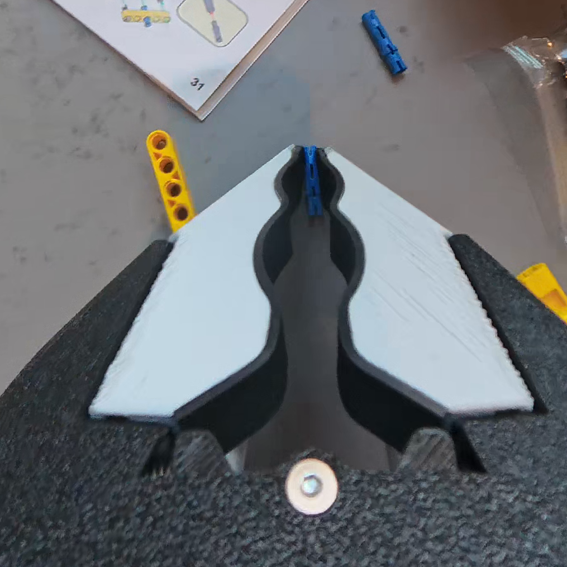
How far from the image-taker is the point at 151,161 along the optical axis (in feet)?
0.470

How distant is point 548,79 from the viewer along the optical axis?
13.0cm

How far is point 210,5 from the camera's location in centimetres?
14.1

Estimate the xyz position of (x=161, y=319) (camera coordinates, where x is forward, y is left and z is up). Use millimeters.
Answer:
(81, 21, -5)

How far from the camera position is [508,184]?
0.149m

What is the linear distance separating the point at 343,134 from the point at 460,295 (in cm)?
8.6

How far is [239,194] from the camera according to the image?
0.110m

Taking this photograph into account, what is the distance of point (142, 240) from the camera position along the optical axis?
15.3cm

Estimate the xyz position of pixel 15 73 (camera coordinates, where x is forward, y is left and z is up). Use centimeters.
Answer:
(14.7, 9.0, 7.2)

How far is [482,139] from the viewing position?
0.147 metres

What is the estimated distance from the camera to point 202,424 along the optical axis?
2.74 inches
